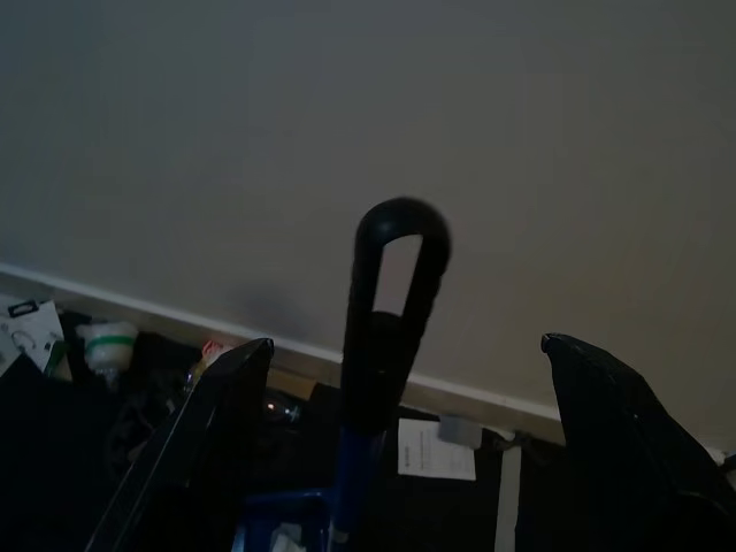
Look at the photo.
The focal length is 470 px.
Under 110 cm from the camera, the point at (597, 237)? Yes
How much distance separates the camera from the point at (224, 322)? Roughly 80.9 cm
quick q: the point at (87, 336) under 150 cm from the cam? Yes
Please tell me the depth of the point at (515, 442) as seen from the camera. Roughly 80.5 cm
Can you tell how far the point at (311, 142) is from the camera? Roughly 48.8 cm
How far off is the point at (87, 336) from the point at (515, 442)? Roughly 77.0 cm
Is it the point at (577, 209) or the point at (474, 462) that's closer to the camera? The point at (577, 209)
